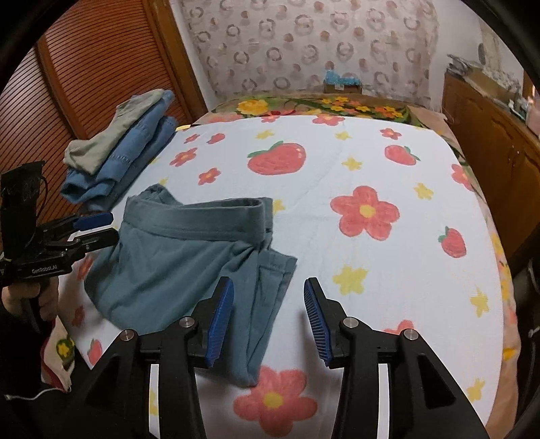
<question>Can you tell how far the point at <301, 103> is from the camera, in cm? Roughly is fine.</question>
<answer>105 cm</answer>
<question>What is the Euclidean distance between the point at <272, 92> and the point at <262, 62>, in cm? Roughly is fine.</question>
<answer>33 cm</answer>
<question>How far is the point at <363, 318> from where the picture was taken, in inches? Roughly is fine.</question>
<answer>6 in</answer>
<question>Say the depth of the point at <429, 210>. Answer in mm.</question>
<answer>192 mm</answer>
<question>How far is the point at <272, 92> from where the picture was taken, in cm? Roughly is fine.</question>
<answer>170 cm</answer>
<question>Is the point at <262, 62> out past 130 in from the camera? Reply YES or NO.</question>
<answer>NO</answer>
